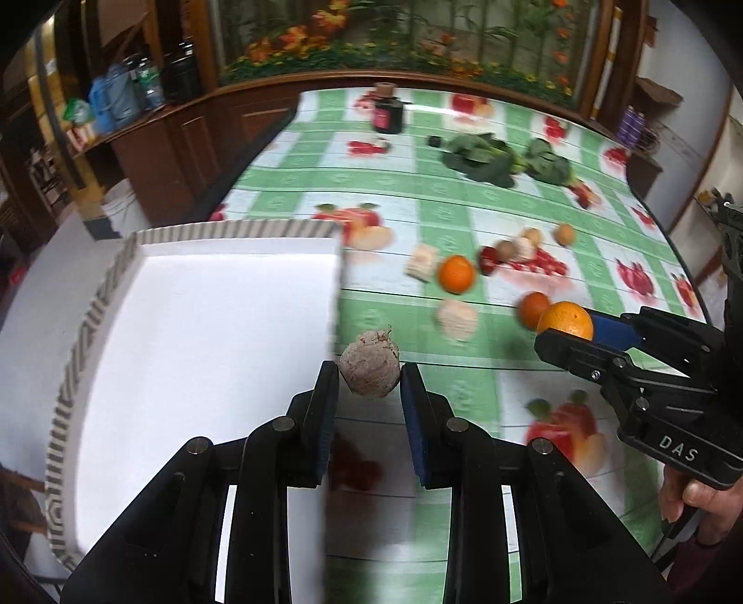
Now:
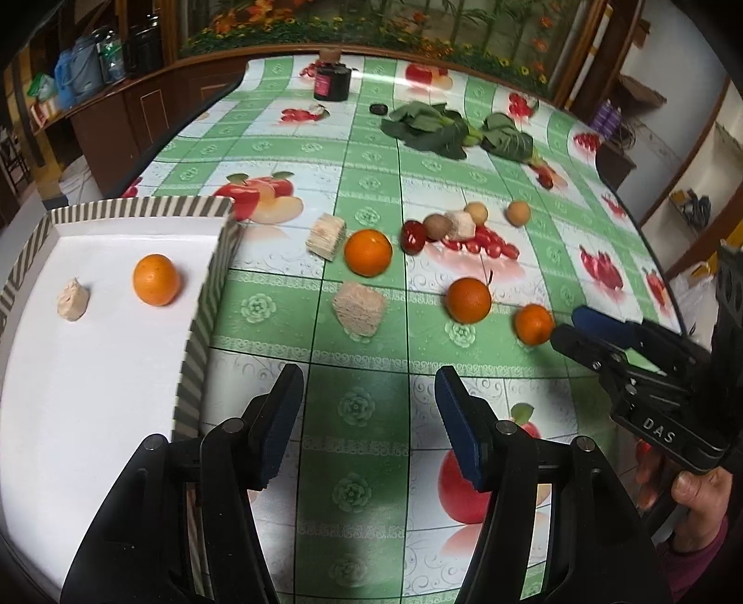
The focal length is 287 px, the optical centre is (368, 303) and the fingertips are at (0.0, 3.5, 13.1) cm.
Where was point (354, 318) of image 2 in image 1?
[454, 327]
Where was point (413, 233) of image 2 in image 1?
[490, 257]
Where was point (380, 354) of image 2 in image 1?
[475, 355]
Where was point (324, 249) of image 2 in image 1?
[423, 272]
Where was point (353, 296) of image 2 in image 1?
[453, 310]
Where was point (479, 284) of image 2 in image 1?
[543, 296]
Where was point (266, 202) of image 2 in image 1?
[359, 231]
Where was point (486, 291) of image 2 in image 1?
[548, 302]
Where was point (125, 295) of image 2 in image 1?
[234, 309]
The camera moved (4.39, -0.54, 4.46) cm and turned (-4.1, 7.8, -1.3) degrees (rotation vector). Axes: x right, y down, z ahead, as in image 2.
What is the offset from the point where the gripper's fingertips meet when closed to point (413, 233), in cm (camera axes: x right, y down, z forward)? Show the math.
Match in image 1: (490, 257)
Lens distortion: too large to triangulate
Estimated depth ≈ 20.7 cm
Right of the camera ≈ 3.4 cm
Down from the camera ≈ -5.3 cm
From the fingertips = (right, down, depth) - fingertips = (3.4, -5.3, 20.7) - (0.0, 3.5, 13.1) = (3.4, -8.8, 7.6) cm
If I closed now, would that point be between the fingertips? no
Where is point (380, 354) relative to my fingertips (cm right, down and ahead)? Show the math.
Match in image 1: (475, 355)
Lens distortion: too large to triangulate
Estimated depth ≈ 17.2 cm
Right of the camera = (x - centre x) × depth / focal length = (380 - 368) × 17.2 / 287 = 0.7 cm
Down from the camera = (y - centre y) × depth / focal length = (354 - 303) × 17.2 / 287 = 3.1 cm
From the fingertips = (right, down, depth) - fingertips = (0.7, 3.1, 17.2) - (0.0, 3.5, 13.1) = (0.7, -0.4, 4.1) cm
If I closed now, would that point be between the fingertips? no
